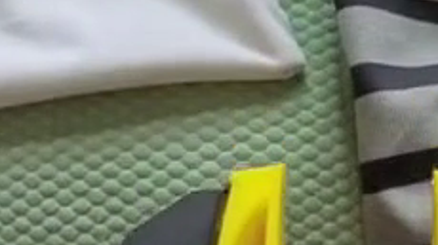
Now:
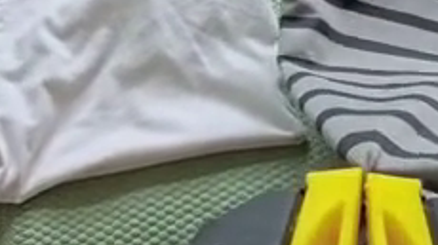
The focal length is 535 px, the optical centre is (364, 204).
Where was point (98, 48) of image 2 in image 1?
out of view
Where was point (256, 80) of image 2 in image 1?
out of view
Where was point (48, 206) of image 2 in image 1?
out of view
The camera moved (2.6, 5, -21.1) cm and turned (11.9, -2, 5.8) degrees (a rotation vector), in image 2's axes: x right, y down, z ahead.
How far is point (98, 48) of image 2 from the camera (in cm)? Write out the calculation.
Same point in image 1: out of view, so can't triangulate
Depth ~ 46.3 cm
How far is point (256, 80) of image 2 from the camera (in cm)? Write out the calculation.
Same point in image 1: out of view, so can't triangulate
Depth ~ 47.3 cm
